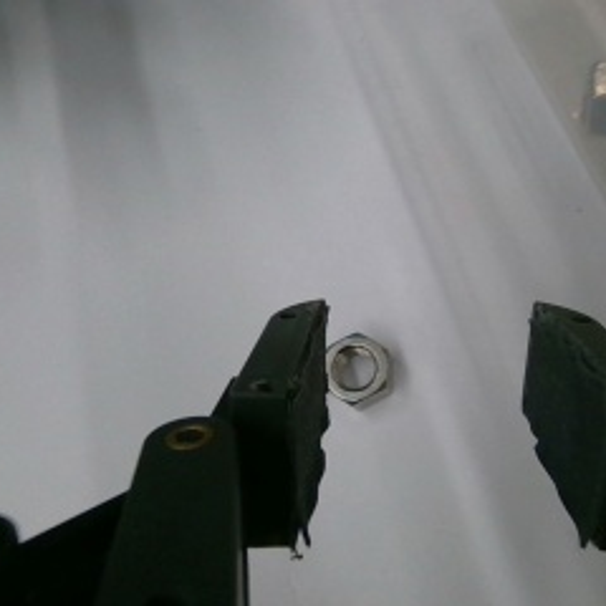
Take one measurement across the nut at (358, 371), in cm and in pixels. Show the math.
Actual size ≈ 2.3 cm
Opposite edges: (358, 334), (358, 405)
Size in pixels = 405 - 334 = 71 px
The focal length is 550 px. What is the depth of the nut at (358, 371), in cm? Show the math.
Distance = focal length · actual size / size in pixels = 550 · 2.3 / 71 = 17.8 cm
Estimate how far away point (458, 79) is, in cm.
21.6
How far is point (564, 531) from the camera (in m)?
0.16
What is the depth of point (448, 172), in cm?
20.3
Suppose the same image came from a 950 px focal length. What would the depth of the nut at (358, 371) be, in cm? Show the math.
Distance = focal length · actual size / size in pixels = 950 · 2.3 / 71 = 30.8 cm
